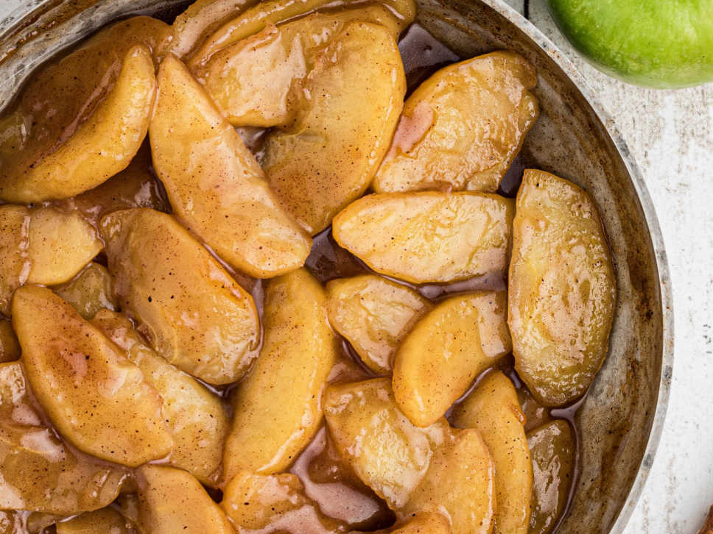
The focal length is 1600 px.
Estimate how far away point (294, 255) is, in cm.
47.0
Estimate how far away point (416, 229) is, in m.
0.473
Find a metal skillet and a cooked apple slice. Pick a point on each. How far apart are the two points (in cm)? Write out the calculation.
Metal skillet: pixel (550, 143), depth ≈ 49.8 cm
Cooked apple slice: pixel (558, 289), depth ≈ 48.2 cm
Gap in the image plane ≈ 4.6 cm
Depth gap = 49.8 - 48.2 = 1.6 cm
Straight-line distance = √(gap in the image plane² + depth gap²) = √(4.6² + 1.6²) = 4.9 cm
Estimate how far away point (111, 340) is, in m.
0.473
